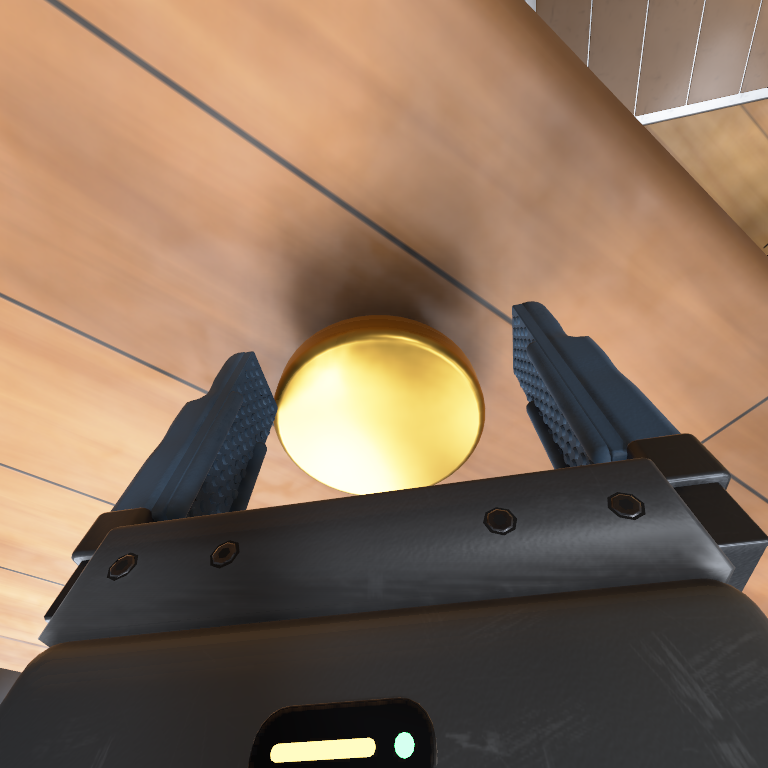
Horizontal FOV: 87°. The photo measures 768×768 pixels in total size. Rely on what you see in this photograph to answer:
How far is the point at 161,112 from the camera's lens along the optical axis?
14.5 cm

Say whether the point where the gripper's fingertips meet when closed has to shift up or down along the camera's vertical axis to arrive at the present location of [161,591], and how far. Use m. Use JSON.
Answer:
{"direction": "down", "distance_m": 0.040}

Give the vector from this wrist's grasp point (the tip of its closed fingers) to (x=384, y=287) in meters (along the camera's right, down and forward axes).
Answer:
(0.000, -0.035, 0.028)

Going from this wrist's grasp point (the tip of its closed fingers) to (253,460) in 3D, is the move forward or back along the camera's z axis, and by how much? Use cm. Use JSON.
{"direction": "back", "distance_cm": 2.0}

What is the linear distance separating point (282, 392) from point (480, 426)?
8.4 cm

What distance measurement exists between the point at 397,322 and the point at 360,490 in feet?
0.282

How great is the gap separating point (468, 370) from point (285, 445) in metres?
0.086

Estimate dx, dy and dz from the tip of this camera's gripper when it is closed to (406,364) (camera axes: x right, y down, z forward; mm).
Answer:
(8, 1, 1)

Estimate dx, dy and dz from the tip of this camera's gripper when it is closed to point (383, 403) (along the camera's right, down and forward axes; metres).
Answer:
(-0.001, 0.017, 0.011)

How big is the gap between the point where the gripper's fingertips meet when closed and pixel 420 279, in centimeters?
4.8

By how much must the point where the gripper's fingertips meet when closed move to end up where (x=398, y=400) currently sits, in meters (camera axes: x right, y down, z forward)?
(0.005, 0.016, 0.010)

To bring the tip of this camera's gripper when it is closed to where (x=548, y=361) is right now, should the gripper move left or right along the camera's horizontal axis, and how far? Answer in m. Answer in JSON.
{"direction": "right", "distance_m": 0.044}

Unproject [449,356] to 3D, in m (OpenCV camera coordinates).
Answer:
(0.025, -0.011, 0.153)

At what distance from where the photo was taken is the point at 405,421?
17.0 centimetres

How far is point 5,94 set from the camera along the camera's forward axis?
142mm

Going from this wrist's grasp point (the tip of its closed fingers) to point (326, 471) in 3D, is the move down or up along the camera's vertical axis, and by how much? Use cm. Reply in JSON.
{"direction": "down", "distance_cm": 5.0}

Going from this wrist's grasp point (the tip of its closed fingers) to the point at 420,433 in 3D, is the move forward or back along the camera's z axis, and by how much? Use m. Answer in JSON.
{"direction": "forward", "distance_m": 0.020}

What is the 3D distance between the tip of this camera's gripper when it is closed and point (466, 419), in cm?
4.5

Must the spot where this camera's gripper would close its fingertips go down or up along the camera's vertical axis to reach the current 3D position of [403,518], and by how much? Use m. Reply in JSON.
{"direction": "down", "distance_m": 0.030}

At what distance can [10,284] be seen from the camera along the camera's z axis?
0.180m
